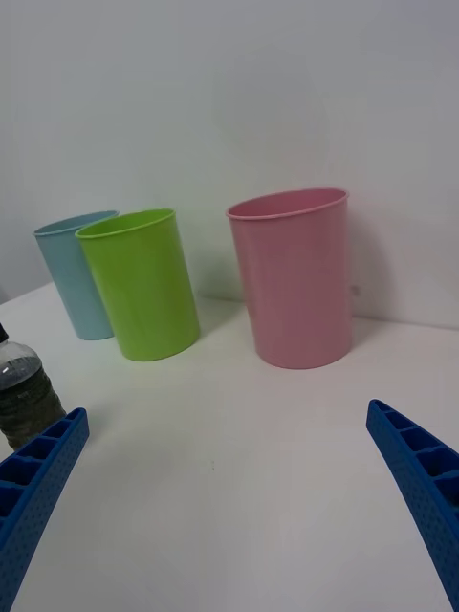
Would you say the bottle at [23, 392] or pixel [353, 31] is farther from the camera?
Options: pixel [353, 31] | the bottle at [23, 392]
pixel [353, 31]
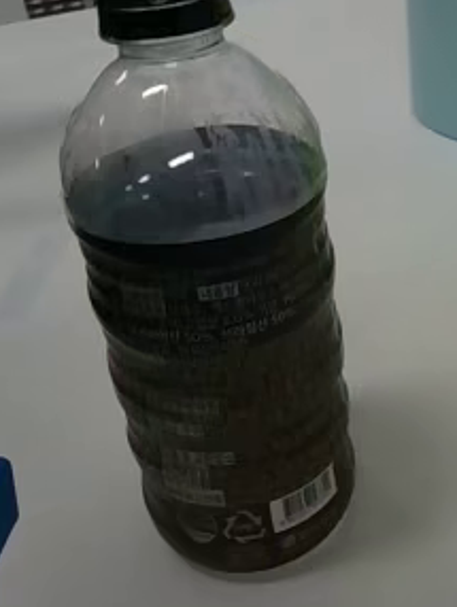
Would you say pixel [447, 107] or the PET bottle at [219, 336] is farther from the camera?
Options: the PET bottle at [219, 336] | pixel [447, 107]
pixel [447, 107]
